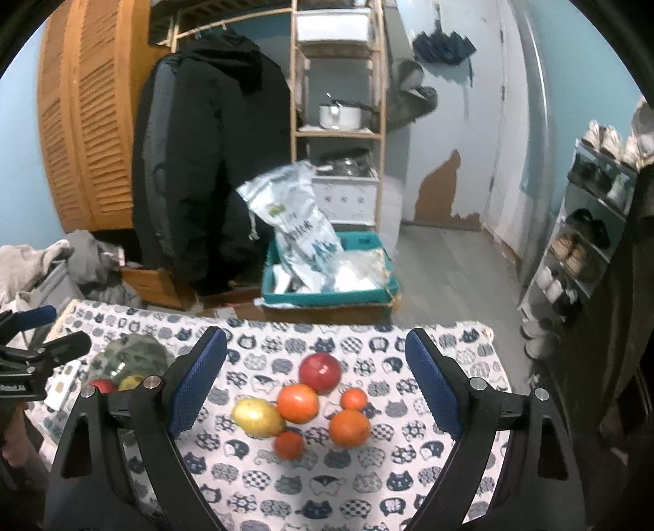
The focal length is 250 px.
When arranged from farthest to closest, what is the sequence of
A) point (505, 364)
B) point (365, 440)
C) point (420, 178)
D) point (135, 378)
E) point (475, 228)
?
1. point (475, 228)
2. point (420, 178)
3. point (505, 364)
4. point (135, 378)
5. point (365, 440)

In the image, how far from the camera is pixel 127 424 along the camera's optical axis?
2.11 inches

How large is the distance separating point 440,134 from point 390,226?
0.77 m

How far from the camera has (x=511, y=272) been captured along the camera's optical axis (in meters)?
1.24

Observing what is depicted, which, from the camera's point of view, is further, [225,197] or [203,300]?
[203,300]

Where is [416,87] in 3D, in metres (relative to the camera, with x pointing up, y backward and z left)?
(0.601, -0.651, -0.339)

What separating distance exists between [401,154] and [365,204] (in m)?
0.42

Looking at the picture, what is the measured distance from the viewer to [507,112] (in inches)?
43.17

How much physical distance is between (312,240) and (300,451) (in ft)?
1.77

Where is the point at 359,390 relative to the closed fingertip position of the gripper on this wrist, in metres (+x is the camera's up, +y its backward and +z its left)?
(-0.167, -0.239, -0.070)

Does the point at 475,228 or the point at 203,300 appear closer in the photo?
the point at 203,300

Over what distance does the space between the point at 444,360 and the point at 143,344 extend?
59.1 centimetres

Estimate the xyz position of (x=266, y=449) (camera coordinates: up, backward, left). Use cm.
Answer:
(-28.7, -30.8, 7.6)

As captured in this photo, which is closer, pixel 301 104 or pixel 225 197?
pixel 225 197

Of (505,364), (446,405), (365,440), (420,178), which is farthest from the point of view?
(420,178)

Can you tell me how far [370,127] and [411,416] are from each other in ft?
2.96

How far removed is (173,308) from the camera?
3.343 feet

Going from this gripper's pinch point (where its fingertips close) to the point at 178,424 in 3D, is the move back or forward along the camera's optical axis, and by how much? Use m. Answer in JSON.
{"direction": "back", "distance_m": 0.070}

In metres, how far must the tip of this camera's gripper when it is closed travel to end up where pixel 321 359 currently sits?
0.28

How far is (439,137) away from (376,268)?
1258 mm

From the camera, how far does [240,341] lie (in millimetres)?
471

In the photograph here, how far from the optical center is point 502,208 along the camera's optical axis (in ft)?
4.60

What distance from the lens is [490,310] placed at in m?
1.02

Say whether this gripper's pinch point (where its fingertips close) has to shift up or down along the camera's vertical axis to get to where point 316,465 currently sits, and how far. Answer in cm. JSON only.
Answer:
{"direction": "down", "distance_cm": 26.4}

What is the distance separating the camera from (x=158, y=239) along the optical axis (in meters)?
0.71

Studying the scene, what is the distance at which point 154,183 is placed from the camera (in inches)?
23.39

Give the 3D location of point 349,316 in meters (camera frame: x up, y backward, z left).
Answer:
(-0.142, -0.669, -0.089)
